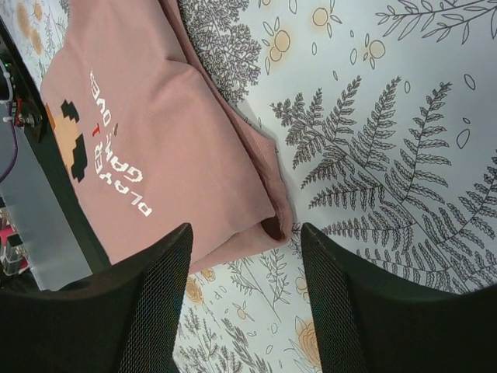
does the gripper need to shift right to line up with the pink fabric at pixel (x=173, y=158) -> Nope
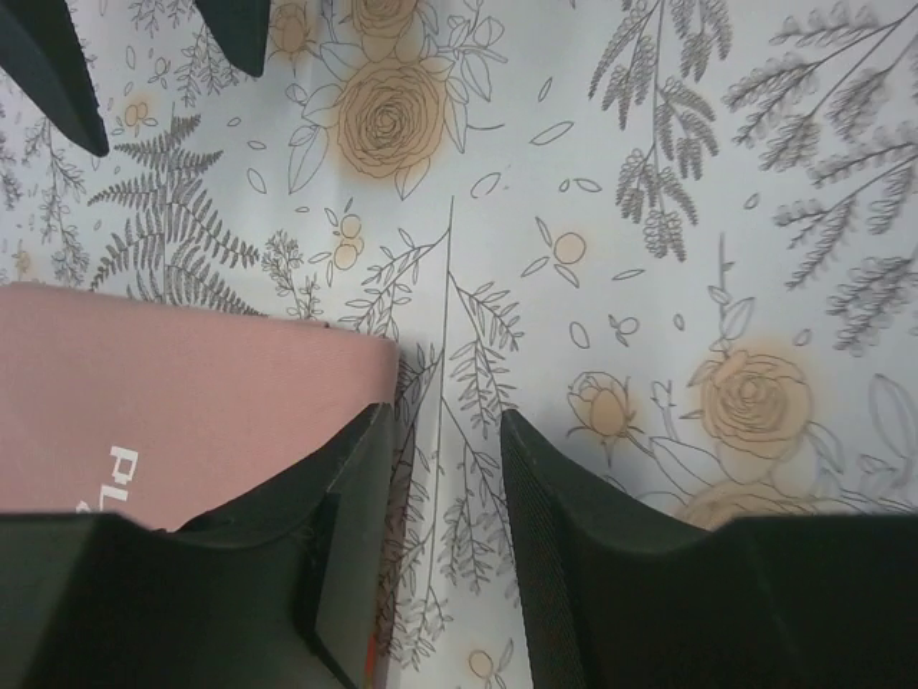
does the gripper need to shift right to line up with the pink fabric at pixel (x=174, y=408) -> Nope
